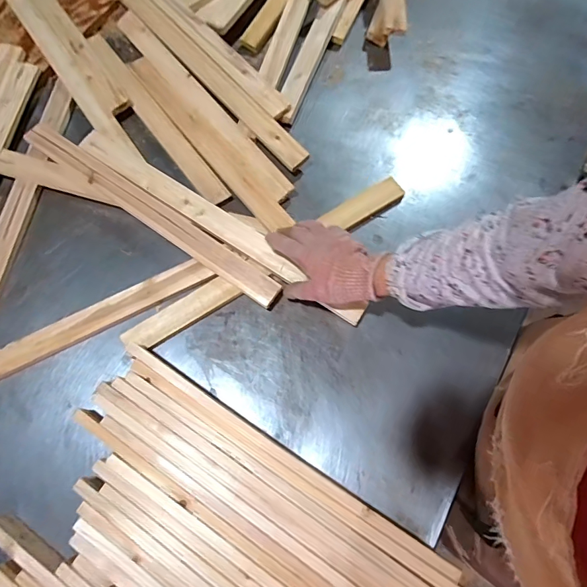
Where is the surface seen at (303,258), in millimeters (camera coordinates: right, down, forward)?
(14, -48, 544)

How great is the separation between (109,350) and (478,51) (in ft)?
2.762

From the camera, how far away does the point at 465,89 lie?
0.740 metres

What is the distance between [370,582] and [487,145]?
678 millimetres

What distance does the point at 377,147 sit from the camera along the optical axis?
702 mm

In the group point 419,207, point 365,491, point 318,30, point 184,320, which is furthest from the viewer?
point 318,30

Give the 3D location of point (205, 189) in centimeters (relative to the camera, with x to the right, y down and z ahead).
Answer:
(-14.5, -17.2, 66.3)

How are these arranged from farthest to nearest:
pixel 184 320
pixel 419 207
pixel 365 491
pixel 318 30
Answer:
1. pixel 318 30
2. pixel 419 207
3. pixel 184 320
4. pixel 365 491

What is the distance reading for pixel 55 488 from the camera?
530 mm

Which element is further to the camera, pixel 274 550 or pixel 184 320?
pixel 184 320

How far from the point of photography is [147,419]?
1.692ft

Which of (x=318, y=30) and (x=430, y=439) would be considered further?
(x=318, y=30)

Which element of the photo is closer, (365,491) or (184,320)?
(365,491)

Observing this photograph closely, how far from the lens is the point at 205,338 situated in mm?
588

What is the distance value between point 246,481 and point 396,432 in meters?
0.209

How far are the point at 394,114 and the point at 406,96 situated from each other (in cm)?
4.6

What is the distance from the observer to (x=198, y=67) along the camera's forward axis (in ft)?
2.343

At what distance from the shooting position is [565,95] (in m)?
0.729

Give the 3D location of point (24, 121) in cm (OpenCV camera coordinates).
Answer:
(-47.8, -30.7, 71.4)

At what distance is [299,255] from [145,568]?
1.372 feet

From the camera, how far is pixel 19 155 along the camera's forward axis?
2.125ft

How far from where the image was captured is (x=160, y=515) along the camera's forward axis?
0.480 meters

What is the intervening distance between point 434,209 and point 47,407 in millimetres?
654
